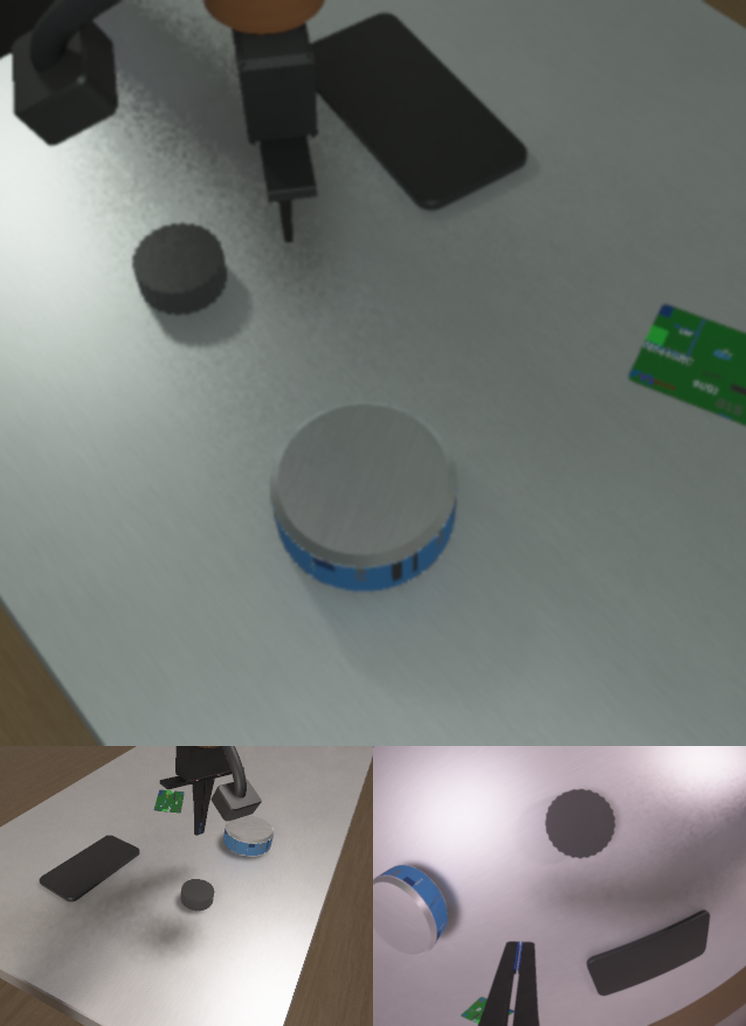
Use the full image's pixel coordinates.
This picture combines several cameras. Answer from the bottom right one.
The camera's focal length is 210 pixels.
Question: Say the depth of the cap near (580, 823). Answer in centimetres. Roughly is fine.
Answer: 13 centimetres.

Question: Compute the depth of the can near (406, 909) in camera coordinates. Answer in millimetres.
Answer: 134 millimetres.

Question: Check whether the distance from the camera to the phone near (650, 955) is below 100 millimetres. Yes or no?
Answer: No.

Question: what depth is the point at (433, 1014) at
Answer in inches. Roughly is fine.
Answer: 10 inches.

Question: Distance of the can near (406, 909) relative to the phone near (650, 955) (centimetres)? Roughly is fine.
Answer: 24 centimetres.

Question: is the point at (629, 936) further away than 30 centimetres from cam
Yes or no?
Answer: No.

